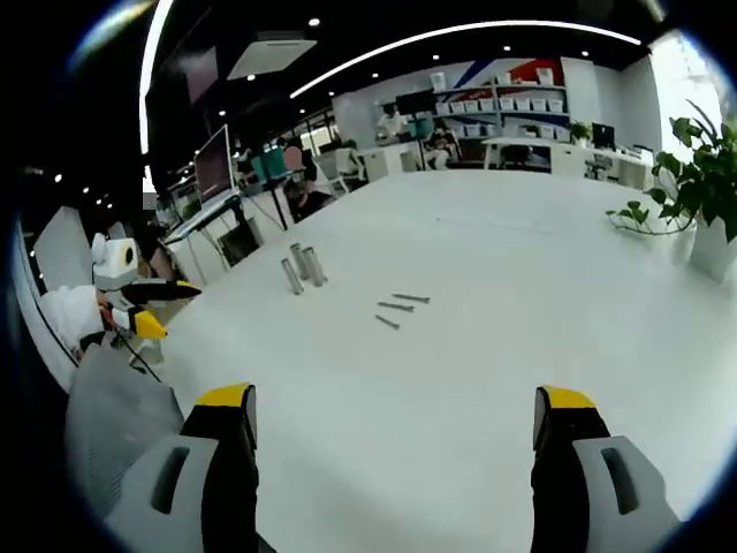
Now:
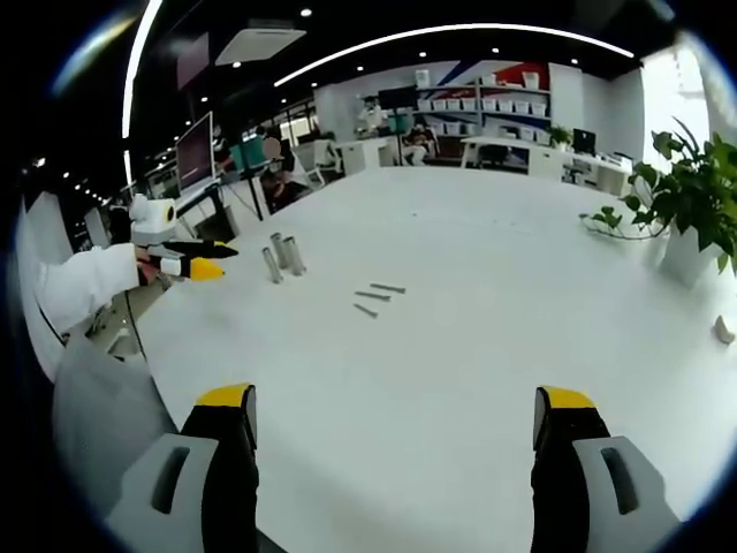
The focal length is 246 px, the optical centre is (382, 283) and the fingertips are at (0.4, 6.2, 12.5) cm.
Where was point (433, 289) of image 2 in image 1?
[456, 297]
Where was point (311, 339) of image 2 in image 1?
[330, 350]
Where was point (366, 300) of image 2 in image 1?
[389, 310]
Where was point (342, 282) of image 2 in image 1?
[364, 292]
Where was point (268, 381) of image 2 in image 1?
[285, 389]
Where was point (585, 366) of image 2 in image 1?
[609, 369]
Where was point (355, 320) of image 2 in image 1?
[377, 331]
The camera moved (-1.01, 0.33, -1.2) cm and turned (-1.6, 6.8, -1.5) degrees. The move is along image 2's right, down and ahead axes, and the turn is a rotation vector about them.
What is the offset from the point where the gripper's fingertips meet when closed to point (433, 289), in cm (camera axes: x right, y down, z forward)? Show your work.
Same point in image 1: (456, 297)
Lens distortion: small
Without the rotation = (456, 297) rotated by (1.6, -6.8, 1.5) degrees = (425, 291)
Disparity in x = 425 - 433 = -8 px, too small to triangulate
Estimated depth: about 32.4 cm
Right of the camera: about 6.9 cm
Down from the camera: about 0.9 cm
From the fingertips = (right, down, depth) - fingertips = (6.9, 0.9, 32.4) - (0.4, 6.2, 12.5) = (6.5, -5.3, 19.9) cm
Between the fingers? no
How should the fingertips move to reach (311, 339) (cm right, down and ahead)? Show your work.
Same point in image 1: (330, 350)
Lens distortion: too large to triangulate
Estimated depth: about 27.8 cm
Right of the camera: about -8.4 cm
Down from the camera: about 6.7 cm
From the fingertips = (right, down, depth) - fingertips = (-8.4, 6.7, 27.8) - (0.4, 6.2, 12.5) = (-8.8, 0.5, 15.3) cm
Between the fingers? no
